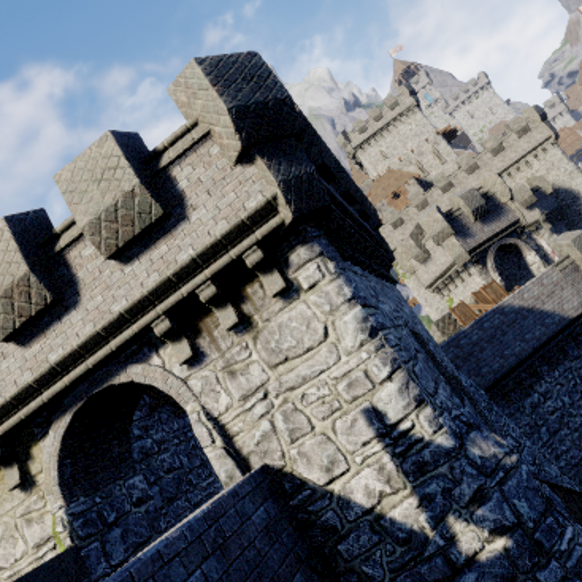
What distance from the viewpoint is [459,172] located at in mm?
48642

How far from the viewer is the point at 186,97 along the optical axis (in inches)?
347

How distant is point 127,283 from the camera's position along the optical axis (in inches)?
354

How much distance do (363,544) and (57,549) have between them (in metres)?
5.45

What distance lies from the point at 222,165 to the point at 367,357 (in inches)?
157

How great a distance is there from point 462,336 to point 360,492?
16576 mm

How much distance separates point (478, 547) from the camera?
24.3ft

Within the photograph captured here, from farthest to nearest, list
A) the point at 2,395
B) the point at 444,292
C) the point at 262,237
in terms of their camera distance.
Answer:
1. the point at 444,292
2. the point at 2,395
3. the point at 262,237

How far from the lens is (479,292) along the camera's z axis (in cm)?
2866

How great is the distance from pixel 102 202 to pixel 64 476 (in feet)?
16.5

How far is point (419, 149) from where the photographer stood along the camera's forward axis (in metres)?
62.3

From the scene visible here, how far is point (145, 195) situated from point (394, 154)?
59285mm

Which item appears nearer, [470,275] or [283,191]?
[283,191]

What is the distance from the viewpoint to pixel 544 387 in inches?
922

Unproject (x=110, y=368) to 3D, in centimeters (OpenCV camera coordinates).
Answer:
(-320, 131, 949)

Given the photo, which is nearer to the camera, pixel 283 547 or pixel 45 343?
pixel 283 547

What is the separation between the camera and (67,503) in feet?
31.8

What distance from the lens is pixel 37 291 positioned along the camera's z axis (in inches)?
358

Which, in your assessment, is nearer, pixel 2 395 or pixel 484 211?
pixel 2 395

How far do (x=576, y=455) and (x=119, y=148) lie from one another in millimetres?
22949

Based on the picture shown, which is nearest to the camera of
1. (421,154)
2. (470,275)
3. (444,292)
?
(470,275)

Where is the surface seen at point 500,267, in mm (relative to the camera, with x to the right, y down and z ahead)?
(14183, -1764, 33520)

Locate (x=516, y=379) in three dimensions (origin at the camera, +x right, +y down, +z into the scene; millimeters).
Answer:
(10258, 3890, 23056)
